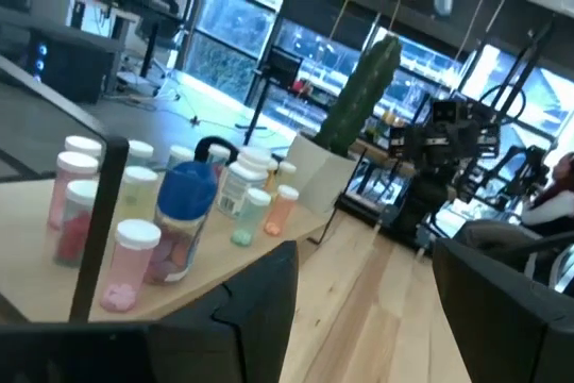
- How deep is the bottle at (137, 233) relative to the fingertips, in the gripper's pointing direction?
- In the pointing direction, the distance still to close between the jaws and the bottle at (137, 233) is 10.3 centimetres.
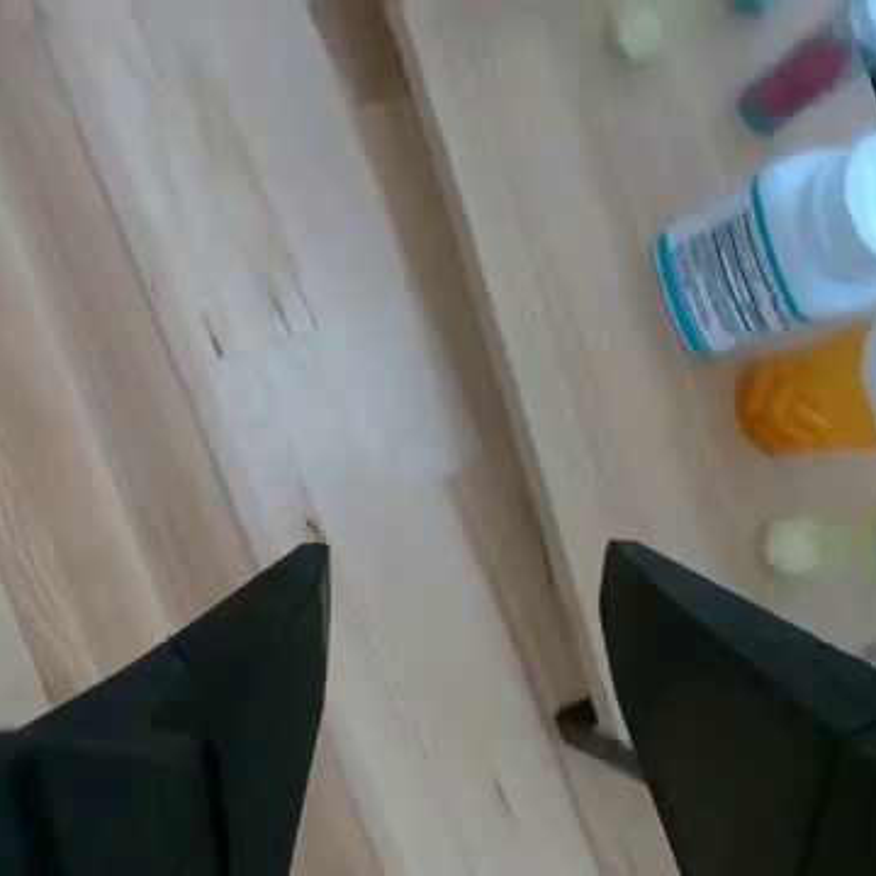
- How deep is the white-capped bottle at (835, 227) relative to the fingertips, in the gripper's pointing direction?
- In the pointing direction, the distance still to close between the jaws and the white-capped bottle at (835, 227) is 12.4 centimetres.
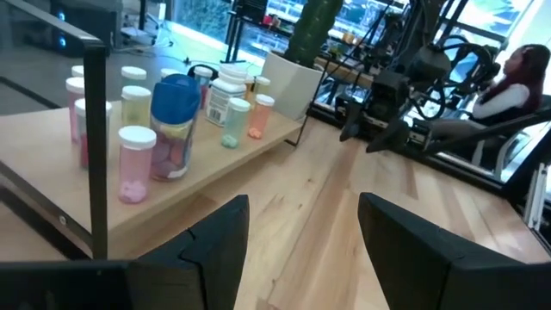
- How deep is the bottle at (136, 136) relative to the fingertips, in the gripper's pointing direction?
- In the pointing direction, the distance still to close between the jaws and the bottle at (136, 136) is 10.5 centimetres.
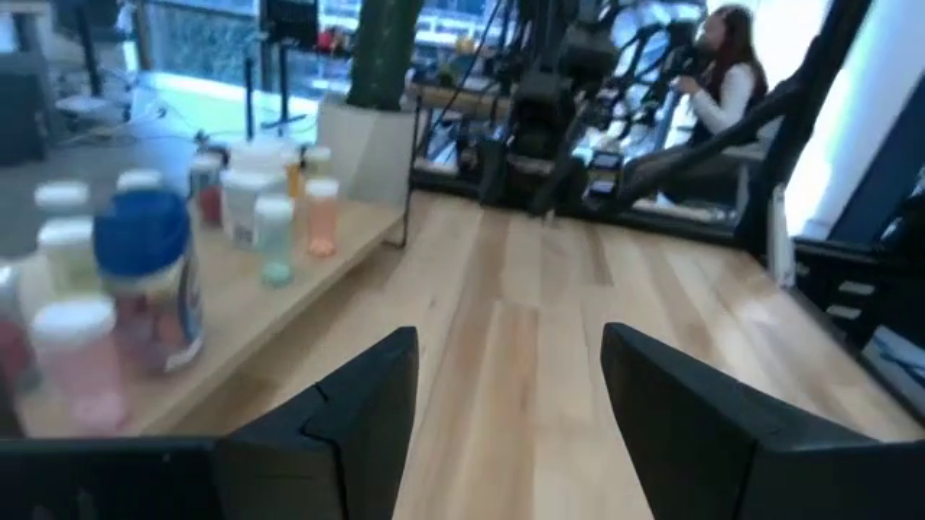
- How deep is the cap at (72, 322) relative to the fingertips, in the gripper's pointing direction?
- In the pointing direction, the distance still to close between the jaws and the cap at (72, 322) is 7.4 centimetres.
